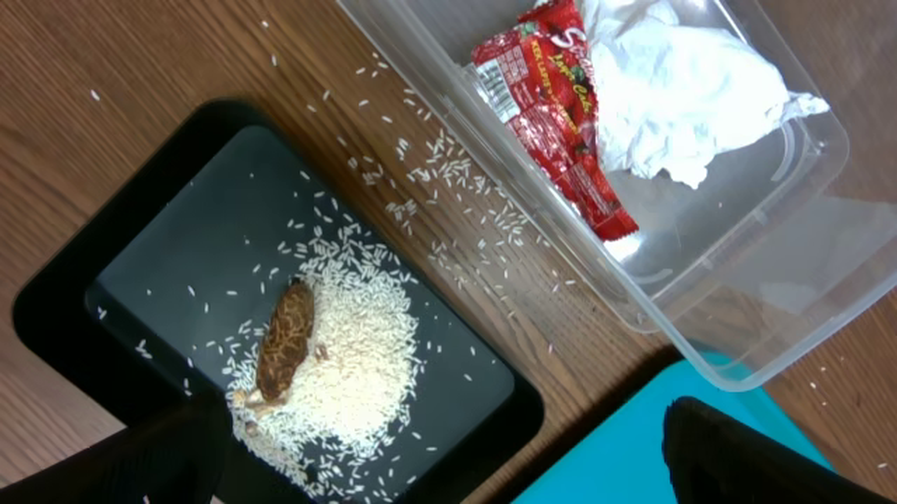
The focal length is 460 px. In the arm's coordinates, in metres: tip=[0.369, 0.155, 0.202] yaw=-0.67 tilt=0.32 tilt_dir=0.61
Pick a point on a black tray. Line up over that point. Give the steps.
Black tray: at (188, 226)
Going straight down, the gripper lands at: (420, 258)
Error right in the image ≈ -0.144 m
Error up in the image ≈ 0.022 m
Image right, in the arm's axes = (cos(yaw), sin(yaw)) = (cos(-0.67), sin(-0.67)) = (0.784, -0.621)
Image up, in the arm's axes = (-sin(yaw), cos(yaw)) = (0.621, 0.784)
Move = error right × image right + error up × image up = -0.144 × (0.784, -0.621) + 0.022 × (0.621, 0.784) = (-0.099, 0.107) m
Target = tip + move = (0.369, 0.155) + (-0.099, 0.107) = (0.270, 0.262) m
Distance to move = √((-0.099)² + 0.107²) = 0.146 m
Lined up to begin with (within 0.02 m)? 0.146 ≥ 0.02, so no
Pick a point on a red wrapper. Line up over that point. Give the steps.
Red wrapper: at (534, 69)
Going straight down, the gripper lands at: (420, 258)
Error right in the image ≈ 0.060 m
Error up in the image ≈ 0.110 m
Image right, in the arm's axes = (cos(yaw), sin(yaw)) = (cos(-0.67), sin(-0.67)) = (0.784, -0.621)
Image up, in the arm's axes = (-sin(yaw), cos(yaw)) = (0.621, 0.784)
Move = error right × image right + error up × image up = 0.060 × (0.784, -0.621) + 0.110 × (0.621, 0.784) = (0.115, 0.049) m
Target = tip + move = (0.369, 0.155) + (0.115, 0.049) = (0.484, 0.204) m
Distance to move = √(0.115² + 0.049²) = 0.125 m
Lined up to begin with (within 0.02 m)? 0.125 ≥ 0.02, so no
